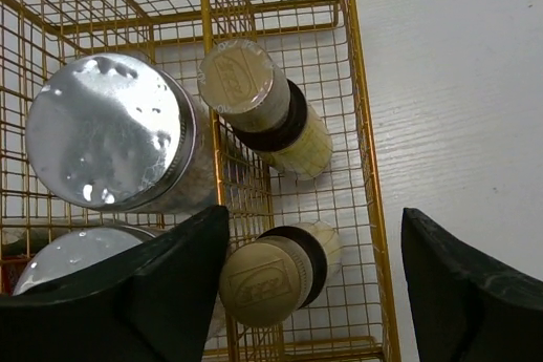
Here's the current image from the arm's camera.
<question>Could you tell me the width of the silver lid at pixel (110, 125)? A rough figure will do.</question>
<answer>0.06 m</answer>
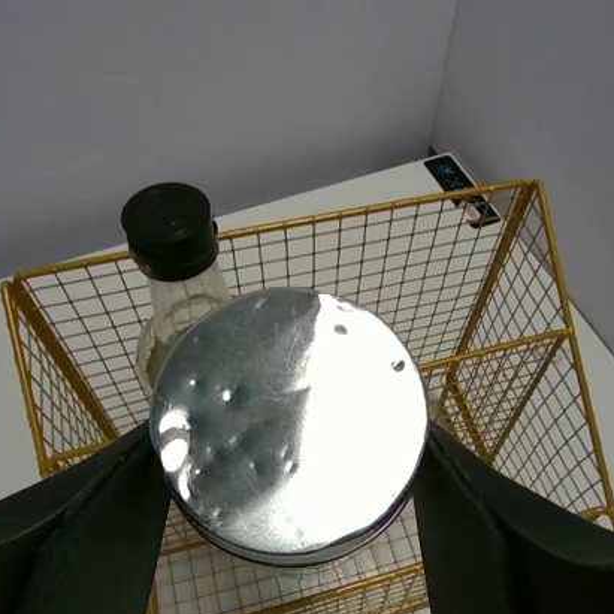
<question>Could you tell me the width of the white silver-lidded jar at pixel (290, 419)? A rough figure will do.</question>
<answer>0.06 m</answer>
